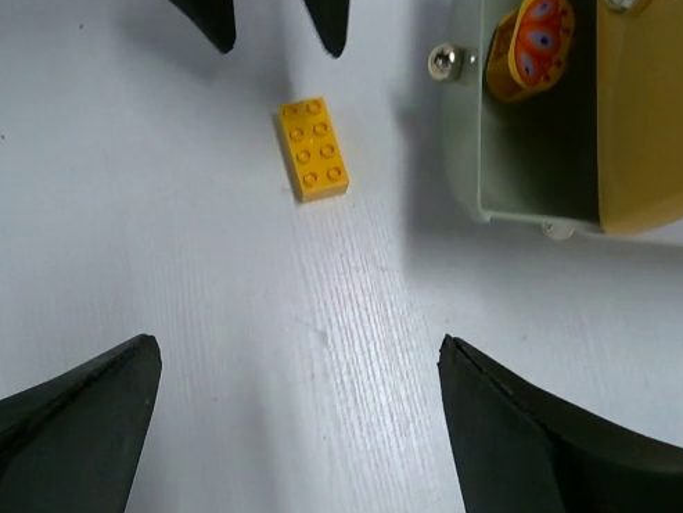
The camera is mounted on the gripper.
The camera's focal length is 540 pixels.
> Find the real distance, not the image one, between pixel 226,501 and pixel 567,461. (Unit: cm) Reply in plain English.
I'd say 28.8 cm.
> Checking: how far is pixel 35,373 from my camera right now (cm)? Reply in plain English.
The camera is 32.0 cm from pixel 35,373.
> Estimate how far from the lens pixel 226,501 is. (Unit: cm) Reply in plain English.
Around 31.6 cm.
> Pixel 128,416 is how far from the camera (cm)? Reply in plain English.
12.2 cm.
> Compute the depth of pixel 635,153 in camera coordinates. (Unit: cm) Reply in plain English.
The depth is 26.0 cm.
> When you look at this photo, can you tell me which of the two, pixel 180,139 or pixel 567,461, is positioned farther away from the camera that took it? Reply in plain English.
It's pixel 180,139.
